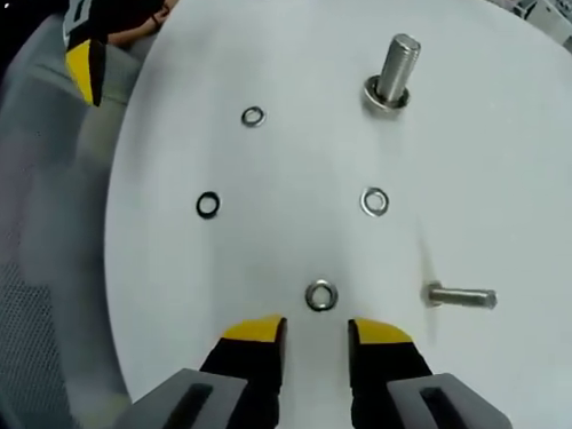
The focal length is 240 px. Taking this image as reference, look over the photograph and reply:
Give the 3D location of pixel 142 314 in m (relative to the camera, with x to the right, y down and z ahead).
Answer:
(-0.107, 0.072, 0.144)

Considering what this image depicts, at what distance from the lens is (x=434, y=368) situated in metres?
0.12

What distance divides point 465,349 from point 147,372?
0.23 metres

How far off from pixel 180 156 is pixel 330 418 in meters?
0.21

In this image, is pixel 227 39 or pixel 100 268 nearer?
pixel 100 268

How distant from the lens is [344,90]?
17.2 centimetres

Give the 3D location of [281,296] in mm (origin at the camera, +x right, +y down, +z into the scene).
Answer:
(-3, 49, 139)

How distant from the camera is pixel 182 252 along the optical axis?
0.500 ft

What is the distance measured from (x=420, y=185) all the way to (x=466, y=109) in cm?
10.5

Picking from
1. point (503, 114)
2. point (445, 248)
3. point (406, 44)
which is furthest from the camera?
point (503, 114)

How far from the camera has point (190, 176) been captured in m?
0.17

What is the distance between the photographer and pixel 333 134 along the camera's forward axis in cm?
16.3

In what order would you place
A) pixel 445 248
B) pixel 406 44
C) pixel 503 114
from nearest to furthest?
1. pixel 406 44
2. pixel 445 248
3. pixel 503 114

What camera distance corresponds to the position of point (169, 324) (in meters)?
0.14

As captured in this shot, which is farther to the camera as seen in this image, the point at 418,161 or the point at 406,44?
the point at 418,161

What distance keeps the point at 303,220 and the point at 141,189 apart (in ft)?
0.43

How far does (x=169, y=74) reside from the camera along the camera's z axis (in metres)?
0.20

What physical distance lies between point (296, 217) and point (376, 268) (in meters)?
0.06

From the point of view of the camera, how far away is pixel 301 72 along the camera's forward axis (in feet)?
0.59

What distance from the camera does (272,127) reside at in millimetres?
169

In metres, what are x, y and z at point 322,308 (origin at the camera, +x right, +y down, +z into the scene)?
(0.021, 0.056, 0.135)

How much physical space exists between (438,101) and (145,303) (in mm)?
285

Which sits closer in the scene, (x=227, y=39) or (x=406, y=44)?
(x=406, y=44)
